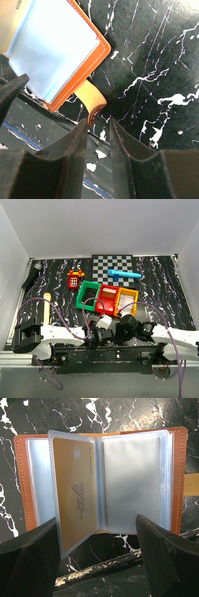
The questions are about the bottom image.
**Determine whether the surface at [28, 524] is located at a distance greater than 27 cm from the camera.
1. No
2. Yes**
1

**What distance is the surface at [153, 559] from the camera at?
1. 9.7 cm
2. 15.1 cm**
1

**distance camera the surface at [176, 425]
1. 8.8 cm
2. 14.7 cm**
2

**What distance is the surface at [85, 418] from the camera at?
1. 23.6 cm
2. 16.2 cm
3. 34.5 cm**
2

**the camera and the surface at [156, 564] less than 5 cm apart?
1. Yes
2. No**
2

